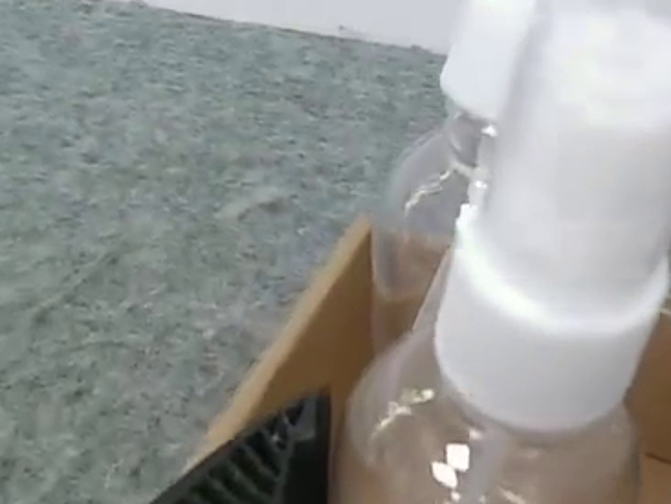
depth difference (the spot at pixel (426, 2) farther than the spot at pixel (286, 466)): 28cm
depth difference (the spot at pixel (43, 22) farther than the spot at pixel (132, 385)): 14cm
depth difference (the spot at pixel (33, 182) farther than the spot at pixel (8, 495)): 9cm
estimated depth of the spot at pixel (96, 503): 20cm
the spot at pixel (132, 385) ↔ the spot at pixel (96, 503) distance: 3cm
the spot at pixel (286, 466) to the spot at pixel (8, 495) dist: 12cm
